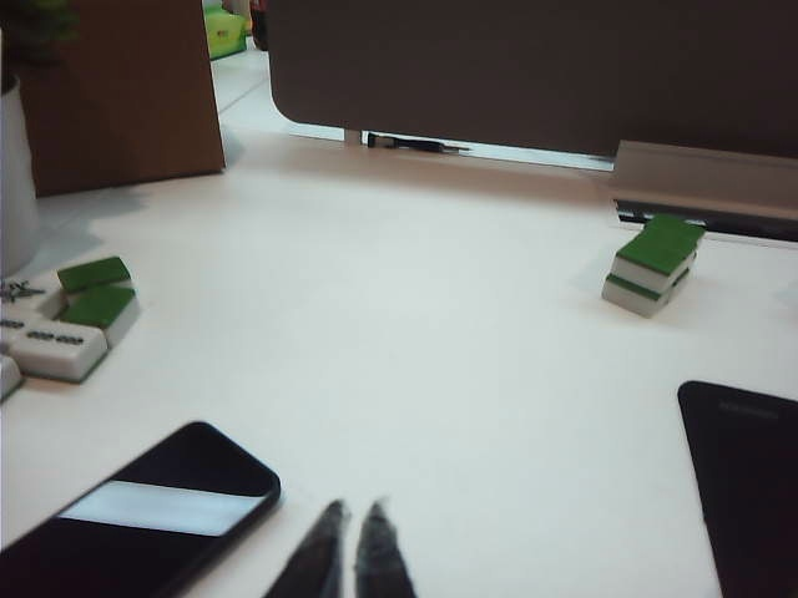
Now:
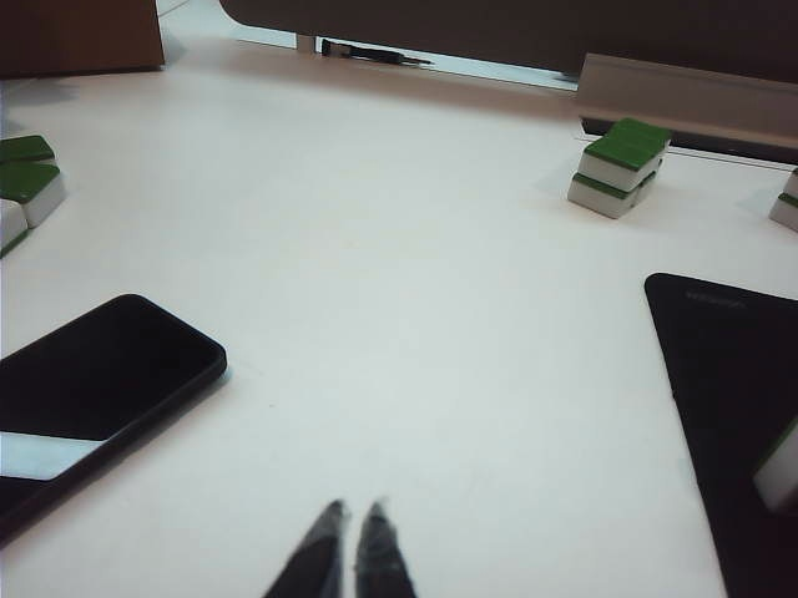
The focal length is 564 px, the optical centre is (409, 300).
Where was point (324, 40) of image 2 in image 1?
[370, 133]
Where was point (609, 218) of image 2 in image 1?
[642, 317]
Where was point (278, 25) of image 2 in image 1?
[326, 122]
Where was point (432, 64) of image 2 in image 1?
[471, 150]
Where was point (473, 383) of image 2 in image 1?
[507, 508]
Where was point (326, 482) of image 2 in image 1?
out of view
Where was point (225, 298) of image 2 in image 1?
[279, 417]
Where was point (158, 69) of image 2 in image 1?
[220, 171]
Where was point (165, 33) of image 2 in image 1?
[225, 131]
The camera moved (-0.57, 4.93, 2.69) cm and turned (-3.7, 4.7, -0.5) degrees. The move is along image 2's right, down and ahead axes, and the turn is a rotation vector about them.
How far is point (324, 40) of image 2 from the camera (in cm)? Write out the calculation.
Same point in image 1: (370, 133)
Lens distortion: small
Without the rotation = (370, 133) rotated by (3.7, -4.7, 0.5) degrees = (323, 90)
Shift in y = 90 - 40 = 50 px
Pixels from centre = 90 - 300 = -210 px
Depth = (focal length · move down - pixels from centre · move ahead) / shift = (564 · 4.93 - (-210) · 2.69) / 50 = (2780.52 - (-564.9)) / 50 = 3345.42 / 50 = 66.9 cm
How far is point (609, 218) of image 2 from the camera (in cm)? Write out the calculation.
Same point in image 1: (642, 317)
Lens distortion: small
Without the rotation = (642, 317) rotated by (3.7, -4.7, 0.5) degrees = (590, 282)
Shift in y = 282 - 218 = 64 px
Pixels from centre = 282 - 300 = -18 px
Depth = (focal length · move down - pixels from centre · move ahead) / shift = (564 · 4.93 - (-18) · 2.69) / 64 = (2780.52 - (-48.42)) / 64 = 2828.94 / 64 = 44.2 cm
